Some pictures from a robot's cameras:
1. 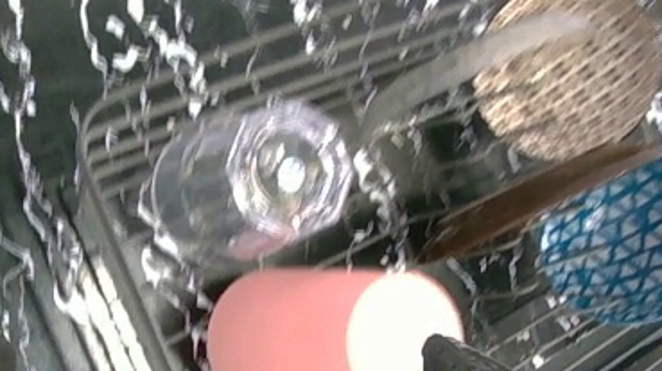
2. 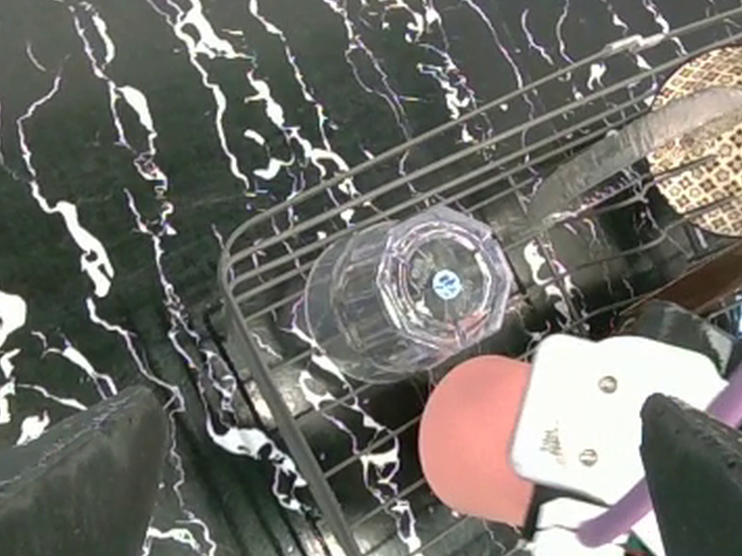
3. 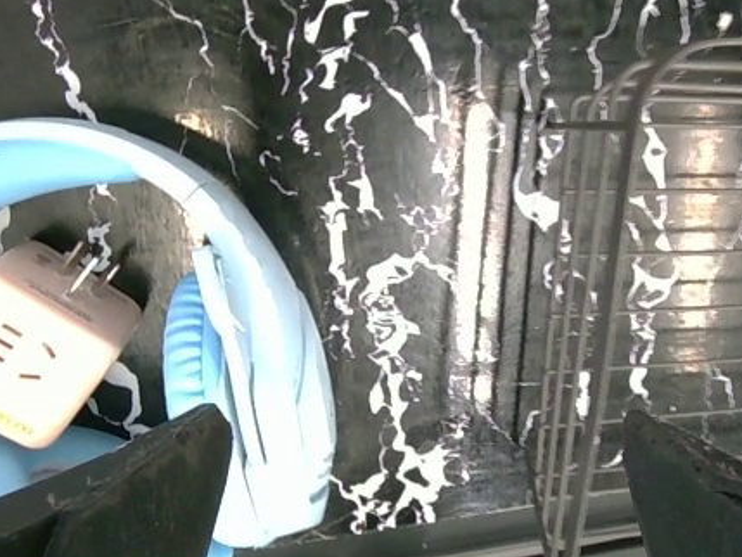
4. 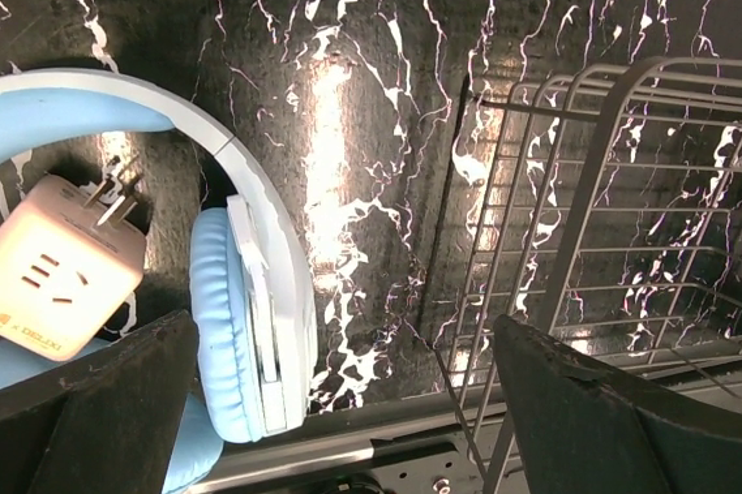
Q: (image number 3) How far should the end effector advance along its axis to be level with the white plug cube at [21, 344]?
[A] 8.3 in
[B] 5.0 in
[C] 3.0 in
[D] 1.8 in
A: C
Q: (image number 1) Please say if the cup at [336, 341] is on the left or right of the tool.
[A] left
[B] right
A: B
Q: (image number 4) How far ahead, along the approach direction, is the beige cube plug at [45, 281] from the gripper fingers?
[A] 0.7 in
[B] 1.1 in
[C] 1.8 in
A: C
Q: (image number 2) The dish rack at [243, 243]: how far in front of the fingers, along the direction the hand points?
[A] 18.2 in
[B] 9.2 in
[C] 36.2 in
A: B
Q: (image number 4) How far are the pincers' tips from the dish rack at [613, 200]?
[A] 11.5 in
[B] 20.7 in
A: A
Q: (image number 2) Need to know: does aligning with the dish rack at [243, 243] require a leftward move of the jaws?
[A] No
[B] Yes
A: B
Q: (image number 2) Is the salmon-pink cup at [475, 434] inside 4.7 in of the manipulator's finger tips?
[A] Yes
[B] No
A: B
